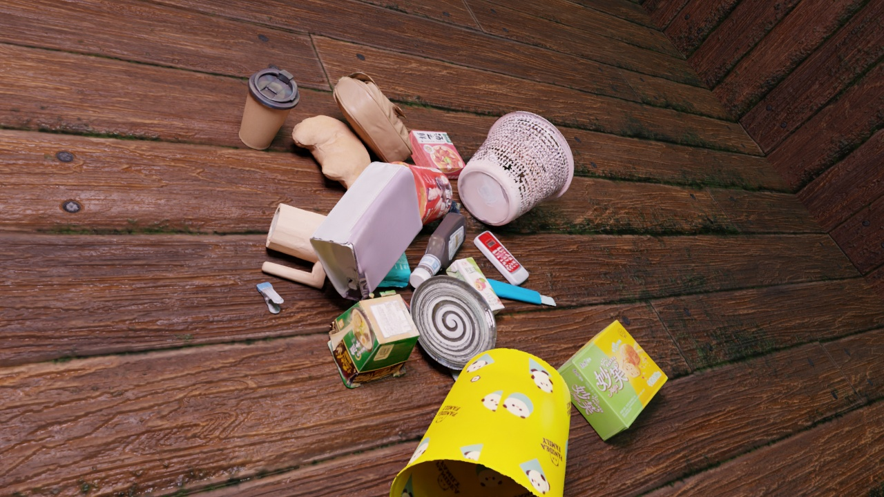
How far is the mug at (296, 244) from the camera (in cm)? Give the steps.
Opposite edges: (309, 211), (290, 280)
Actual size across the view ≈ 12.0 cm
Apparent size = √((309 - 290)² + (280 - 211)²) = 72 px
Focal length ≈ 630 px
Distance = focal length · actual size / apparent size = 630 · 12.0 / 72 = 105.0 cm
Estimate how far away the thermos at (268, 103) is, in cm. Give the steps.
Opposite edges: (276, 67), (261, 150)
Actual size across the view ≈ 15.4 cm
Apparent size = √((276 - 261)² + (150 - 67)²) = 84 px
Distance = focal length · actual size / apparent size = 630 · 15.4 / 84 = 115.5 cm
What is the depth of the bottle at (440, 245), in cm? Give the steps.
Opposite edges: (460, 213), (415, 288)
Actual size across the view ≈ 16.7 cm
Apparent size = √((460 - 415)² + (288 - 213)²) = 87 px
Distance = focal length · actual size / apparent size = 630 · 16.7 / 87 = 120.9 cm
